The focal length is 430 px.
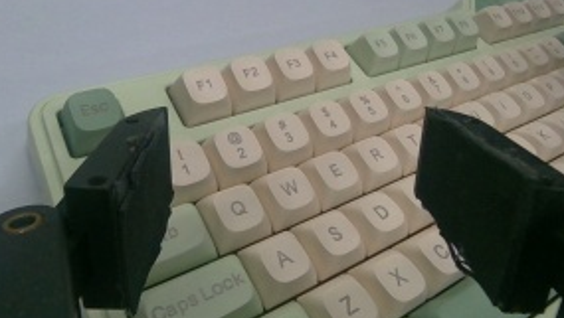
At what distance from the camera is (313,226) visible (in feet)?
0.431

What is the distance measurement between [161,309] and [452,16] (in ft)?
0.629

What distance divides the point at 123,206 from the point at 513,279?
0.066 meters

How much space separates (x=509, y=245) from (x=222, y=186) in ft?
0.268

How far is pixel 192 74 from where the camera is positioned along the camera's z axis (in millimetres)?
147

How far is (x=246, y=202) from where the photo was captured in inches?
5.08

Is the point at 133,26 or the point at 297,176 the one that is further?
the point at 133,26

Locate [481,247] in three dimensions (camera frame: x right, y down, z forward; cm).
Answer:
(3.7, 1.7, 8.4)

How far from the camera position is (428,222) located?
0.486ft

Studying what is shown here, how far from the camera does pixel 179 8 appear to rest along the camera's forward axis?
236mm

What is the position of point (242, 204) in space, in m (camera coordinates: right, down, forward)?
(-0.012, 0.013, 0.128)

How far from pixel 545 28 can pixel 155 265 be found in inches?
9.89

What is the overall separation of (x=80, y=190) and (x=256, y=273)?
6.4 cm

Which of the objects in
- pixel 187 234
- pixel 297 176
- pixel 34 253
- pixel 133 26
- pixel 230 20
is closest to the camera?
pixel 34 253

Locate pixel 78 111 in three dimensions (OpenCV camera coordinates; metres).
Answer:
(-0.062, -0.014, 0.125)

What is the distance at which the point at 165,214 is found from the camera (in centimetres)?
9.5

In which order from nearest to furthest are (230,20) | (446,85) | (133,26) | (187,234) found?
1. (187,234)
2. (446,85)
3. (133,26)
4. (230,20)

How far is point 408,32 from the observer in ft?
0.648

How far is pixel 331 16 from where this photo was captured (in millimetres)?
267

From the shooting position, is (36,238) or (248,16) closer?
(36,238)

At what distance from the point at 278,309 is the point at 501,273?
6.0 cm

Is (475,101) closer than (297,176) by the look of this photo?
No

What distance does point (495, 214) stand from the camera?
0.080 m
